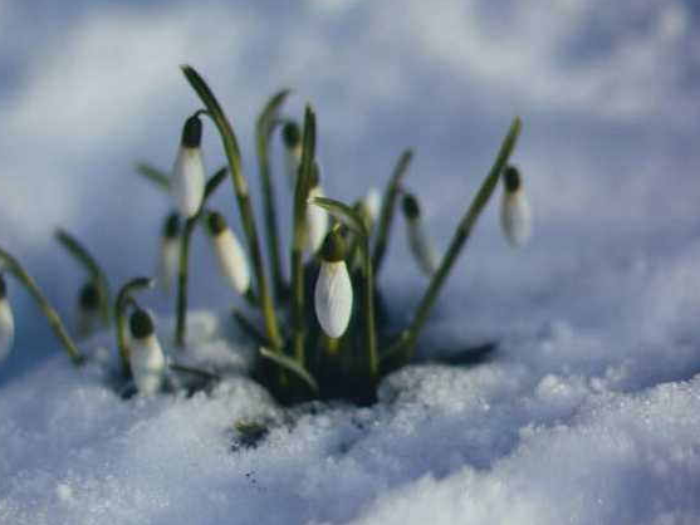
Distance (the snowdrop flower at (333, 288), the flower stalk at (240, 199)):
3.7cm
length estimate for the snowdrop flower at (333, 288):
2.4cm
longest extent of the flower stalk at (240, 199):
7.0cm
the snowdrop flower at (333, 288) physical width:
0.9cm
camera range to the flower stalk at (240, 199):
35.2cm
